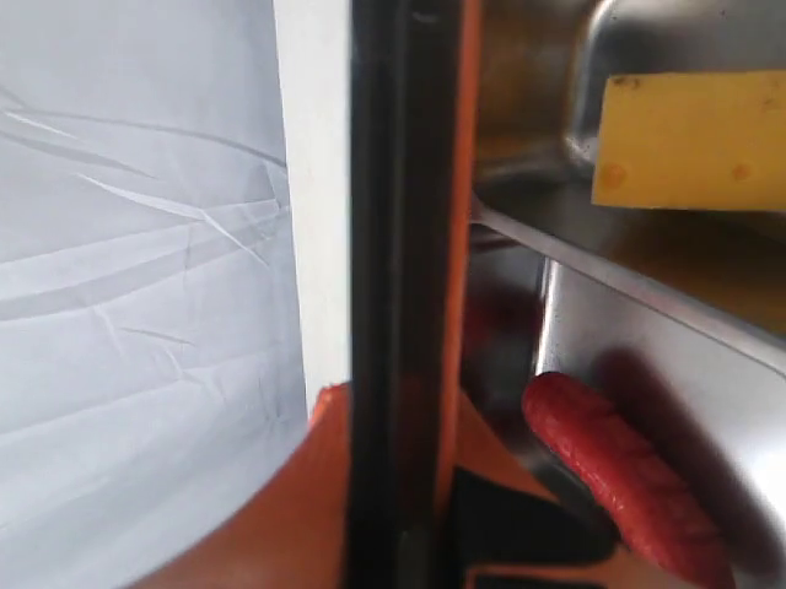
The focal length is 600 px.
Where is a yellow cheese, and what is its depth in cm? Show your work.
Pixel: (689, 140)
Edges: (689, 74), (689, 207)
Apparent span = 207 - 74 = 133 px
Actual span ≈ 3.2 cm
Depth = focal length × actual span / apparent span = 600 × 3.2 / 133 = 14.4 cm
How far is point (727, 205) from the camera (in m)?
0.15
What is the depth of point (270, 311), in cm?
60.7
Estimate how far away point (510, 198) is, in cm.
19.8
